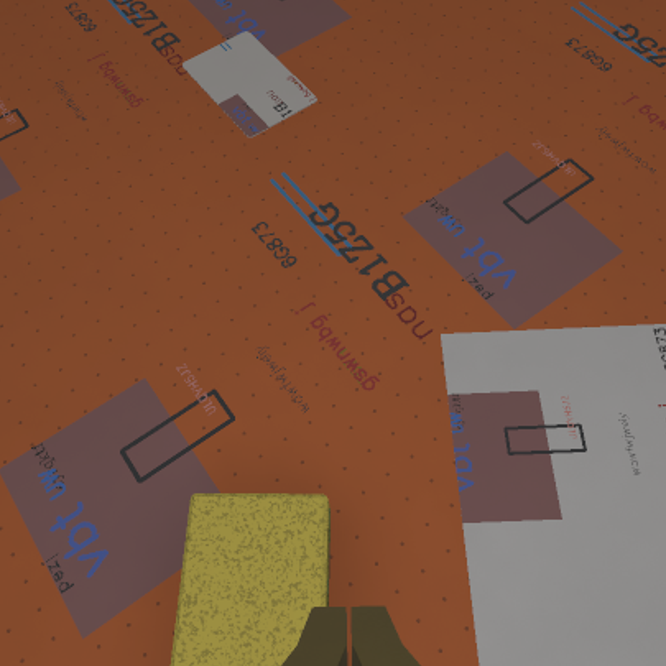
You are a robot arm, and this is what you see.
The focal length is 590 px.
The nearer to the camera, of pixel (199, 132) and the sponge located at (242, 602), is the sponge located at (242, 602).
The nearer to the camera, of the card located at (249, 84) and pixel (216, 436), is pixel (216, 436).
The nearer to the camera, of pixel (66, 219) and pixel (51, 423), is pixel (51, 423).
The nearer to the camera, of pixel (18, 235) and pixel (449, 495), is pixel (449, 495).
